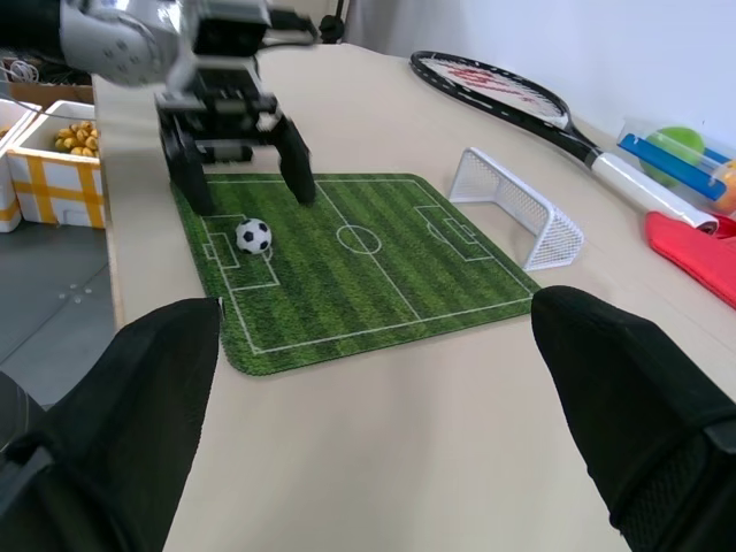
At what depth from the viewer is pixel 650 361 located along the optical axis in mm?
67

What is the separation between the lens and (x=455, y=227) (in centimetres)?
37.9

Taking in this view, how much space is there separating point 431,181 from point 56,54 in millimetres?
316

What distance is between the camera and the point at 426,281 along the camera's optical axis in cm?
30.8

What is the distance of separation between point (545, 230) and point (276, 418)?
0.763ft

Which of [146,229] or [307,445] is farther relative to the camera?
[146,229]

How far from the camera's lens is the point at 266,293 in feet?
0.857

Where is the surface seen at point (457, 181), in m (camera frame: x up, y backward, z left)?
(0.084, -0.406, -0.086)

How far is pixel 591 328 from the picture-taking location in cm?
7.9

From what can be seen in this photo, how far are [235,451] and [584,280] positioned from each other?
304mm

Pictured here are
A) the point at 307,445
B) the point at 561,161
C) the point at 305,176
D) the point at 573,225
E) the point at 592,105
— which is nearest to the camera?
the point at 307,445

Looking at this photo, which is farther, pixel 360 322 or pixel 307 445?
pixel 360 322

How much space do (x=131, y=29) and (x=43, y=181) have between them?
4.020 feet

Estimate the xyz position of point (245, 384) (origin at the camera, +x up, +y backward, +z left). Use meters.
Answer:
(-0.051, -0.211, 0.054)

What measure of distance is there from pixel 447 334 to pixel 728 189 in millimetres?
483

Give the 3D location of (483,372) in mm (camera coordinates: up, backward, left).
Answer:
(-54, -253, -68)

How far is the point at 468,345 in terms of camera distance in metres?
0.268

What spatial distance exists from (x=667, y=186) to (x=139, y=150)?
2.045 ft

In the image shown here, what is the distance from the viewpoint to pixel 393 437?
206 mm

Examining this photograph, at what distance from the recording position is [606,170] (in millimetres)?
556

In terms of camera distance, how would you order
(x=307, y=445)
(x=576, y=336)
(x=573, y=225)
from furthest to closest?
(x=573, y=225)
(x=307, y=445)
(x=576, y=336)

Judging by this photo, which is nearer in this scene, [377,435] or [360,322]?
[377,435]

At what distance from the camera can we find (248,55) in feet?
0.979
